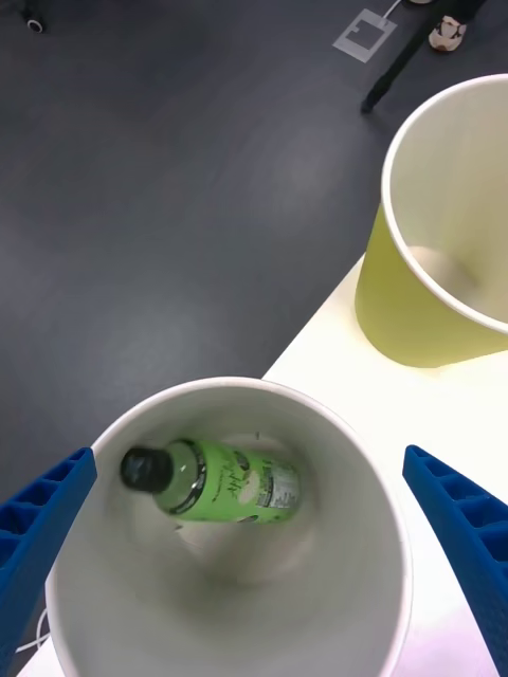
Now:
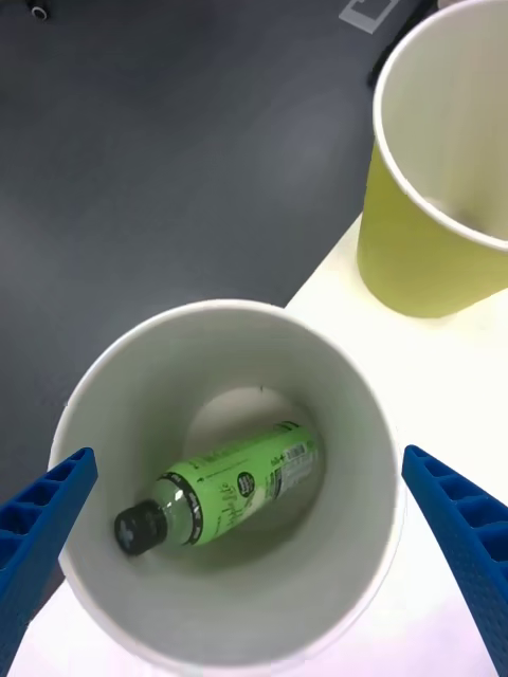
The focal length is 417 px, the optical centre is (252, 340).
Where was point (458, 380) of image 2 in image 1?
[452, 430]
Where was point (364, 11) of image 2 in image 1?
[358, 40]
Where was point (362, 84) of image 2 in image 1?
[357, 112]
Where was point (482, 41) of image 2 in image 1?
[485, 116]
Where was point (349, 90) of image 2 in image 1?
[343, 117]
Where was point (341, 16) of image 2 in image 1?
[335, 44]
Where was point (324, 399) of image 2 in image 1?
[325, 459]
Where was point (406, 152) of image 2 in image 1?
[408, 208]
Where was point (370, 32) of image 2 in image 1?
[364, 61]
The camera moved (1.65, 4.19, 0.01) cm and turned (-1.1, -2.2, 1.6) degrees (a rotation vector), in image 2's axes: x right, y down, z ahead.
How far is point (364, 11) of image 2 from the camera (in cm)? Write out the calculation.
In image 1: (358, 40)
Lens distortion: too large to triangulate
Depth by eye ≈ 152.1 cm
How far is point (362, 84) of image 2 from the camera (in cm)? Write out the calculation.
In image 1: (357, 112)
Lens distortion: small
Corrected for the turn = (357, 112) rotated by (1.1, 2.2, -1.6) degrees = (369, 96)
Parallax in y = 96 - 84 = 12 px
Pixels from centre = 96 - 340 = -244 px
Depth = (focal length * move down - pixels from centre * move ahead) / parallax = (417 * 4.19 - (-244) * 0.01) / 12 = (1747.23 - (-2.44)) / 12 = 1749.67 / 12 = 145.8 cm
